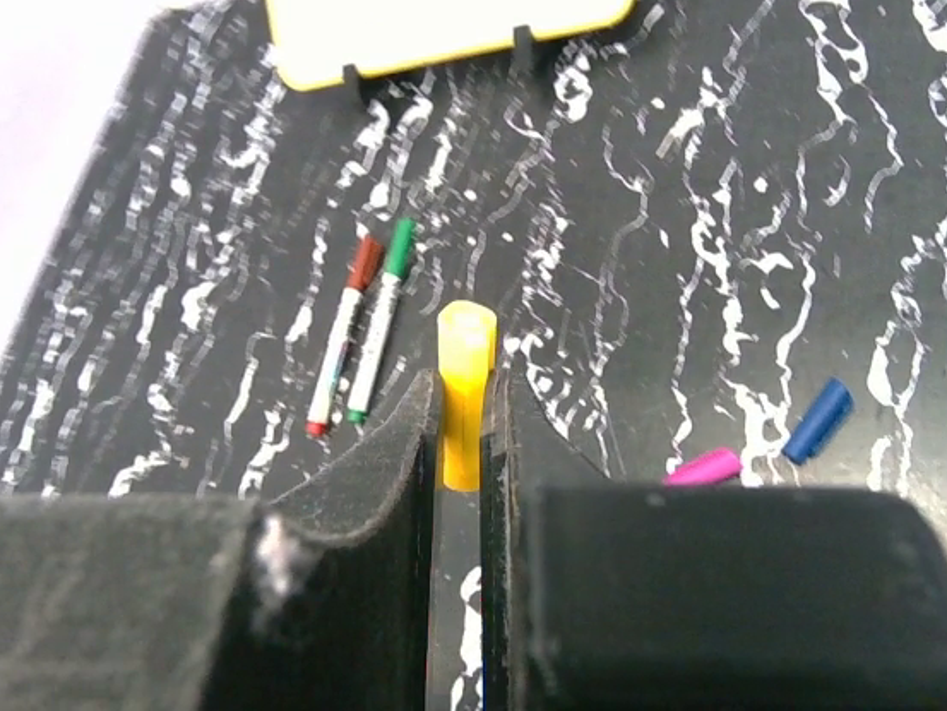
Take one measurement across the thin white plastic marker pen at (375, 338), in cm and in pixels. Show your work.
True size ≈ 14.1 cm
Opposite edges: (353, 422), (407, 220)
Apparent size = √((407 − 353)² + (422 − 220)²) = 209 px
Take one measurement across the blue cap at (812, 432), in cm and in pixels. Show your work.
True size ≈ 4.1 cm
Opposite edges: (793, 460), (845, 388)
Apparent size = √((845 − 793)² + (460 − 388)²) = 89 px
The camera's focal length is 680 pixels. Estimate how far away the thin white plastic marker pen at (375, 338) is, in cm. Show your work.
Distance from the camera = focal length × true size / apparent size = 680 × 14.1 / 209 = 45.9 cm
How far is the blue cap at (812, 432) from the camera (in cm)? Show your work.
Distance from the camera = focal length × true size / apparent size = 680 × 4.1 / 89 = 31.3 cm
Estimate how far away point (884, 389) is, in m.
0.307
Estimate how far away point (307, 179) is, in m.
0.545
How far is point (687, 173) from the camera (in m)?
0.393
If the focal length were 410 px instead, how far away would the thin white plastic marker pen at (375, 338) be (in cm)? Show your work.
Distance from the camera = focal length × true size / apparent size = 410 × 14.1 / 209 = 27.7 cm
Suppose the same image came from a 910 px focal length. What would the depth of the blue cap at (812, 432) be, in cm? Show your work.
Distance from the camera = focal length × true size / apparent size = 910 × 4.1 / 89 = 41.9 cm
